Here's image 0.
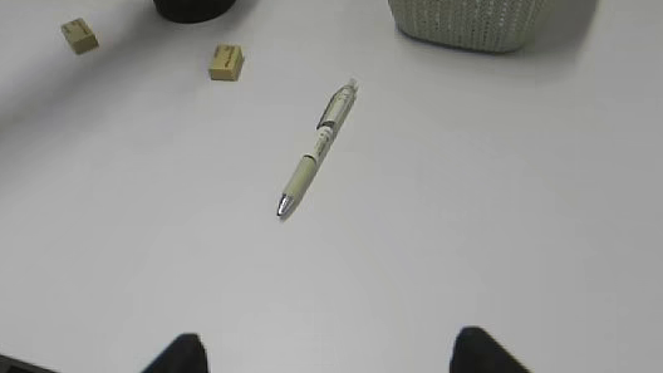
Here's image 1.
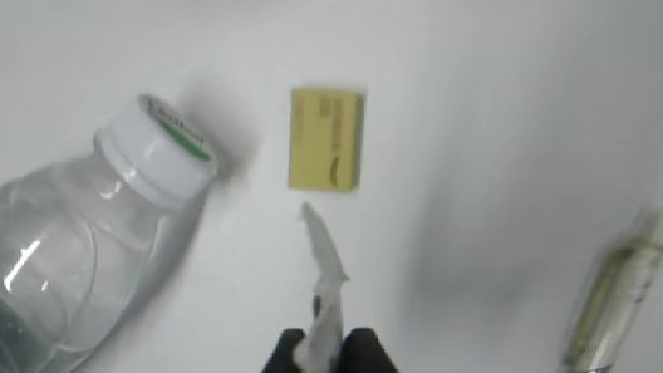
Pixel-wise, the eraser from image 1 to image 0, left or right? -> left
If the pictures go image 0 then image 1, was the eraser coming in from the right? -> no
